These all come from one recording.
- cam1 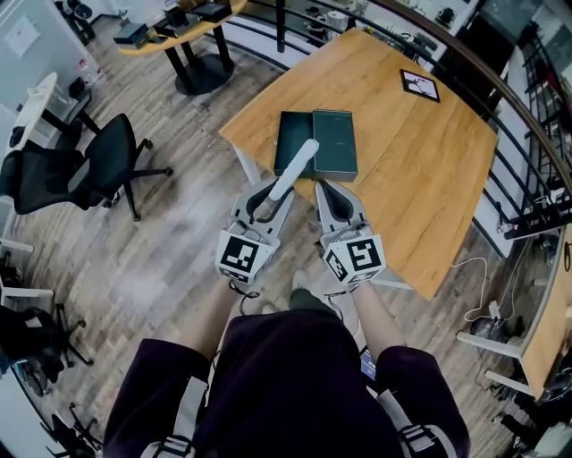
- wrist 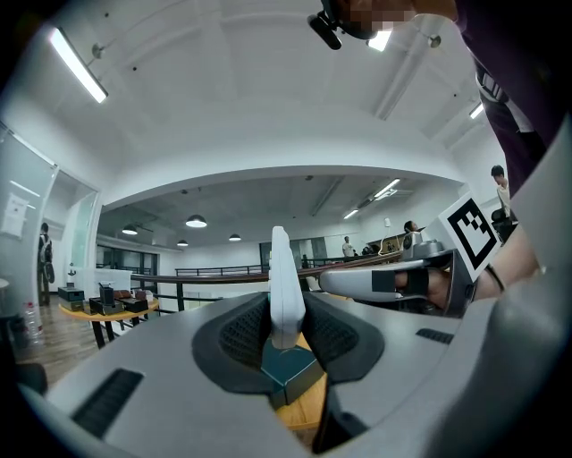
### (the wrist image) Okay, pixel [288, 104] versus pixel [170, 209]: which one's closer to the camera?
pixel [288, 104]

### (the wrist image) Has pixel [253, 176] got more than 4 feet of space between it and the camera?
Yes

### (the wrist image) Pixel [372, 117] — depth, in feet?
6.8

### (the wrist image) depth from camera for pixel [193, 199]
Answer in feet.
14.5

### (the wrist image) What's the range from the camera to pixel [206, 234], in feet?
22.5

